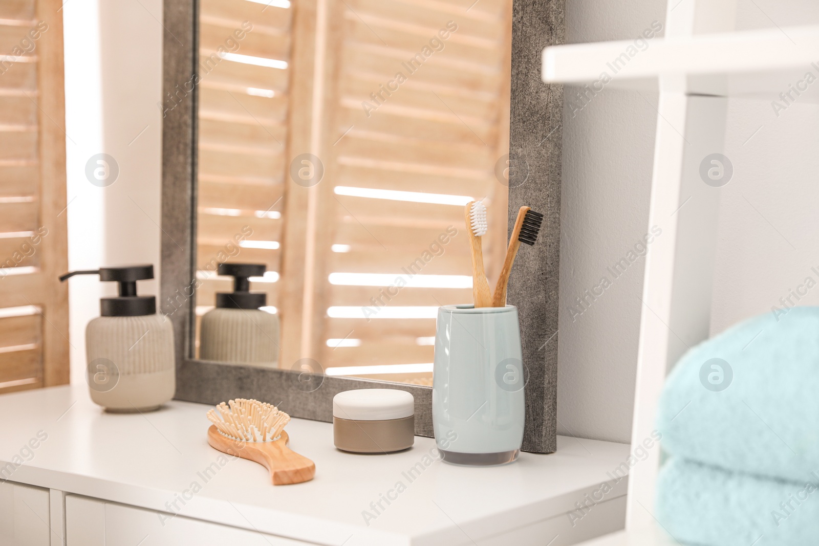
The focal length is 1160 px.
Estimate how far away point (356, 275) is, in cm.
100.7
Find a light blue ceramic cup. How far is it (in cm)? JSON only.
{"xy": [478, 385], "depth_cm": 86.2}
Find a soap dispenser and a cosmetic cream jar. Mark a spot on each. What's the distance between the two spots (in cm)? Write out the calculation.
Soap dispenser: at (129, 345), depth ≈ 106.3 cm
Cosmetic cream jar: at (373, 421), depth ≈ 89.4 cm
Difference across the image ≈ 23.4 cm
Depth difference = 106.3 - 89.4 = 16.9 cm
Distance = √(difference across the image² + depth difference²) = √(23.4² + 16.9²) = 28.9 cm
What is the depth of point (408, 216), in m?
0.980
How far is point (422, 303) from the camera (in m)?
0.969
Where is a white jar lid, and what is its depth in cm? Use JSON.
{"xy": [373, 405], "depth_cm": 89.4}
